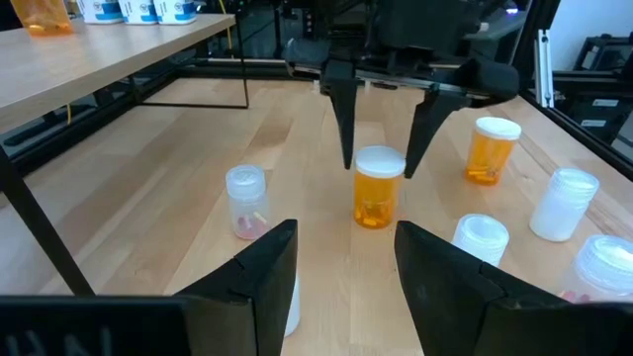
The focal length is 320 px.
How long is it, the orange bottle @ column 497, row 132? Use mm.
The longest visible dimension of the orange bottle @ column 497, row 132 is 75 millimeters.
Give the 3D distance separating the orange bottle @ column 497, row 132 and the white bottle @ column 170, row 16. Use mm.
The 3D distance between the orange bottle @ column 497, row 132 and the white bottle @ column 170, row 16 comes to 400 millimeters.
